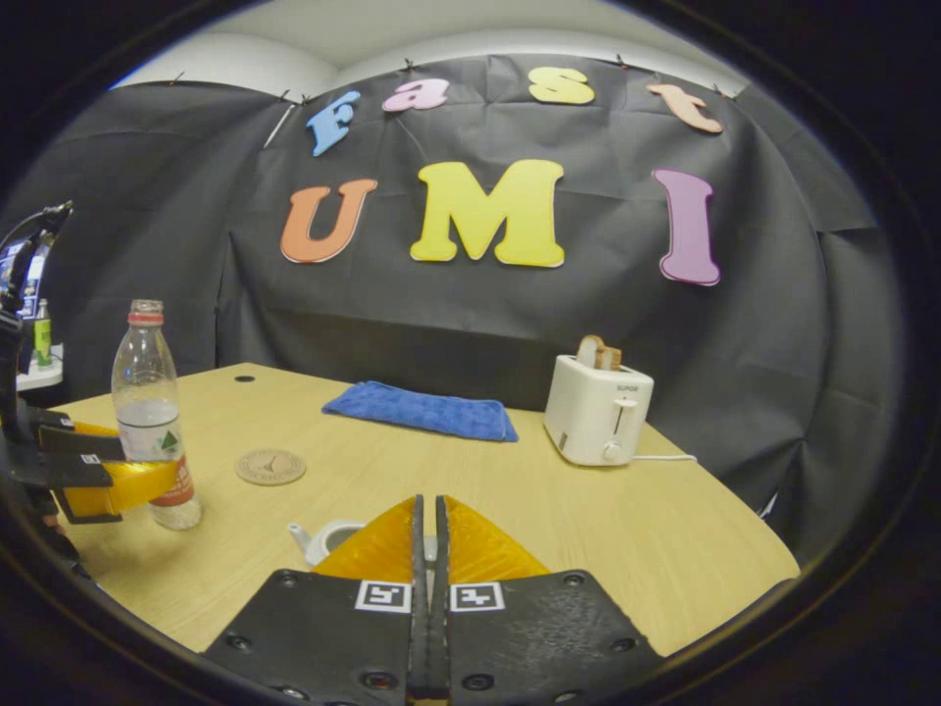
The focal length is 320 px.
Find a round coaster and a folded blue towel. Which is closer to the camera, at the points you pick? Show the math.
Round coaster: at (271, 467), depth: about 36.2 cm
Folded blue towel: at (421, 410), depth: about 62.0 cm
Compare the depths: 36.2 < 62.0
Closer: round coaster
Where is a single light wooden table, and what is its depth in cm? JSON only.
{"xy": [637, 529], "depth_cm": 27.2}
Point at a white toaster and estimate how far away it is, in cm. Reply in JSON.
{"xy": [596, 410], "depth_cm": 43.0}
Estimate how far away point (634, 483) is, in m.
0.382
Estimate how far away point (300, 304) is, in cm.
93.9
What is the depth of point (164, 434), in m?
0.186
